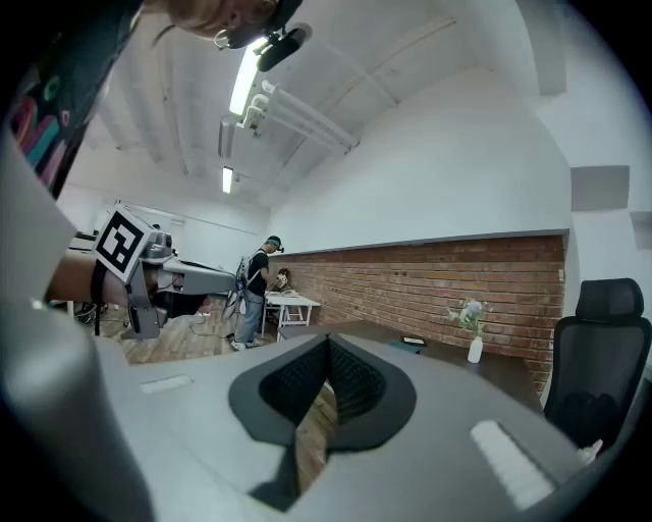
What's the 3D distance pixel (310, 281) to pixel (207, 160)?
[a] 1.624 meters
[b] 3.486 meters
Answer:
b
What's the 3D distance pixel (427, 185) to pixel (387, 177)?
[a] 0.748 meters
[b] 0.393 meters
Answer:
b
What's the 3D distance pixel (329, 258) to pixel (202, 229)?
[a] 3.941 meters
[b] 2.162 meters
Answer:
a
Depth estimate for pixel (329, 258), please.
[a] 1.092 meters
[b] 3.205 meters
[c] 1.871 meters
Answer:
c
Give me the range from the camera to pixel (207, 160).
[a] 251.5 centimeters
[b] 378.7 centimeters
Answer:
a
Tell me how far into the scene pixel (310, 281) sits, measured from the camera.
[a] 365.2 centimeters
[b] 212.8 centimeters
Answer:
b
